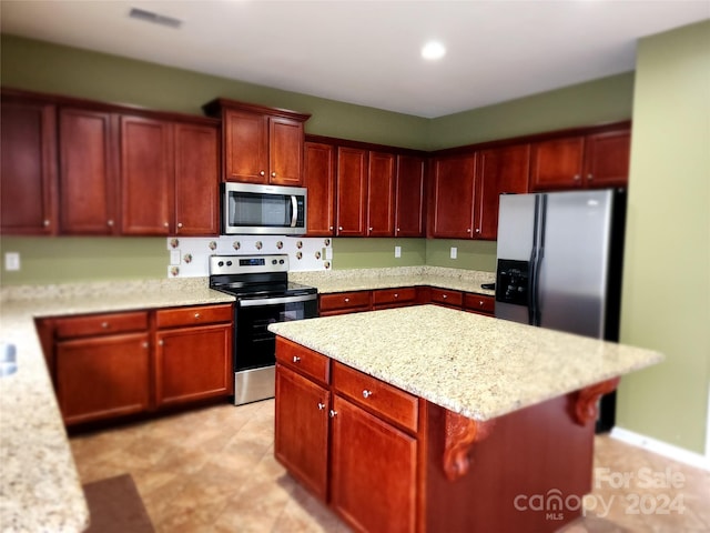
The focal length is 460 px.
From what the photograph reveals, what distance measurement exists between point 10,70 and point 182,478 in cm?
201

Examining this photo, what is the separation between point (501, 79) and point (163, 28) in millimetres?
1971

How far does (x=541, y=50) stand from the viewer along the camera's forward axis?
249 centimetres

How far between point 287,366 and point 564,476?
45.6 inches

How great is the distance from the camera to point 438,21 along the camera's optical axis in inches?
91.7

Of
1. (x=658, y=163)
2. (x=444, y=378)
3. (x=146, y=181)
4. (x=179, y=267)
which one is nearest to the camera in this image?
(x=444, y=378)

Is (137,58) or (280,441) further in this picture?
(137,58)

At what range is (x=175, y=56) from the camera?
2.65 meters

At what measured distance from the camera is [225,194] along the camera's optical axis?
115 inches

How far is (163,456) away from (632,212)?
2.58m

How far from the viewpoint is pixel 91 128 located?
2.33m

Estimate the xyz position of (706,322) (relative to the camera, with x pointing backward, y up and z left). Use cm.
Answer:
(-216, -26, -164)

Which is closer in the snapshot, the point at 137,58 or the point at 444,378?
the point at 444,378

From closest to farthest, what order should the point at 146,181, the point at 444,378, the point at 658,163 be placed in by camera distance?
the point at 444,378, the point at 658,163, the point at 146,181

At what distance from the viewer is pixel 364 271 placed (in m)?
4.03

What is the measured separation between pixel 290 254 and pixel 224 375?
1060 millimetres

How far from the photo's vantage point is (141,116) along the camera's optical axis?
8.23ft

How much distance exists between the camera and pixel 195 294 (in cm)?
291

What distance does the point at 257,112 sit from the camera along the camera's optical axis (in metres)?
3.05

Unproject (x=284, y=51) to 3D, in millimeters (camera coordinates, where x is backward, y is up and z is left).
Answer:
(-2752, 1277, 419)

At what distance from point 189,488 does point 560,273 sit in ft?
6.74

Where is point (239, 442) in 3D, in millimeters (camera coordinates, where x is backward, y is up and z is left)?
(-2527, -960, 633)

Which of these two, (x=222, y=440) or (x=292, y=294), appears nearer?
(x=222, y=440)
